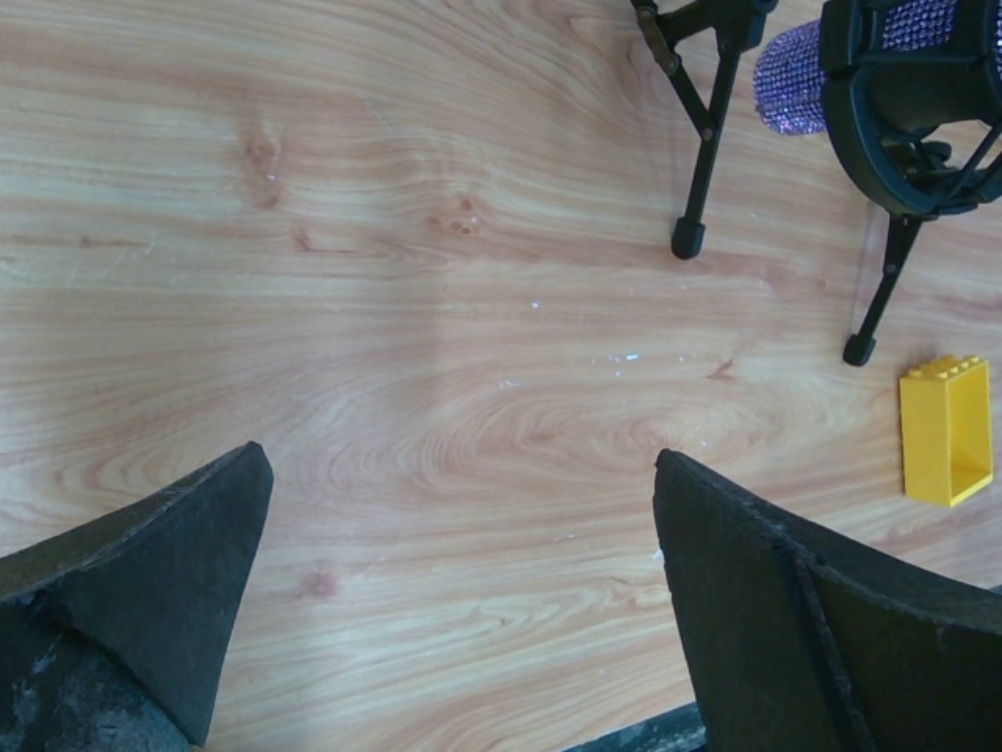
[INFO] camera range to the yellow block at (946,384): 48 cm.
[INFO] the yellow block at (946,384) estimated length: 11 cm.
